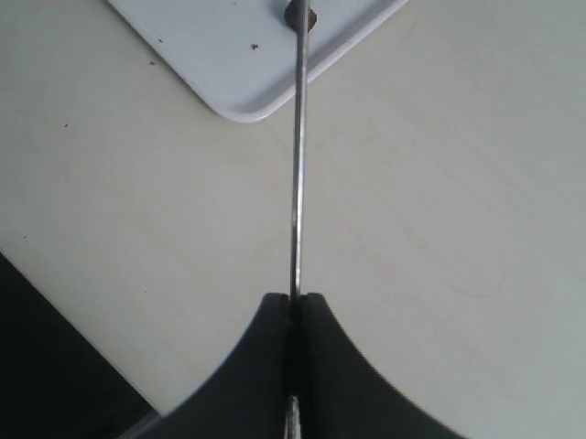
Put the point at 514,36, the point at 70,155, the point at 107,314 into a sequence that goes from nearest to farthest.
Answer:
the point at 107,314
the point at 70,155
the point at 514,36

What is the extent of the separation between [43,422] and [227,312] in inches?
5.27

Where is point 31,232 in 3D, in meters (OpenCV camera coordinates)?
(-0.174, 0.021, 0.306)

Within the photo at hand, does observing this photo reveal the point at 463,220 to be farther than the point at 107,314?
Yes

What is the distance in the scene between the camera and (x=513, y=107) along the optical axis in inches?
14.58

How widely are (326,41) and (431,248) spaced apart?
0.601 feet

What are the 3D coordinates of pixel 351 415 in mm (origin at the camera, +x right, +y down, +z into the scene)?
(9, 31, 66)

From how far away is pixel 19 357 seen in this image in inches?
11.56

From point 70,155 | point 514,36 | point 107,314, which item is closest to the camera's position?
point 107,314

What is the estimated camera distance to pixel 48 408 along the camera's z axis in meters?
0.290

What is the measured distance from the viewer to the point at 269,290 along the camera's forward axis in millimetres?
313

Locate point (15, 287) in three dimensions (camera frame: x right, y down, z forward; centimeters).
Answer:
(-18.0, 5.6, 29.7)

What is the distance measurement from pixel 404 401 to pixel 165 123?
0.983 ft

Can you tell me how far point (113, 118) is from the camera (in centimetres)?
33.2

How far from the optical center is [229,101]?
0.345 meters

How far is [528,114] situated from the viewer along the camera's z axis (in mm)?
370

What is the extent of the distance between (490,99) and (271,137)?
18.2 cm

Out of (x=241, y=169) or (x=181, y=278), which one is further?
(x=241, y=169)

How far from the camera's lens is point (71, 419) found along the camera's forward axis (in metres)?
0.289

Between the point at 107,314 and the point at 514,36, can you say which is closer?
the point at 107,314

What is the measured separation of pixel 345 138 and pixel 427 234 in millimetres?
95

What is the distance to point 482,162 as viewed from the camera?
0.355m

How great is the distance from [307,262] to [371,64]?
0.170m
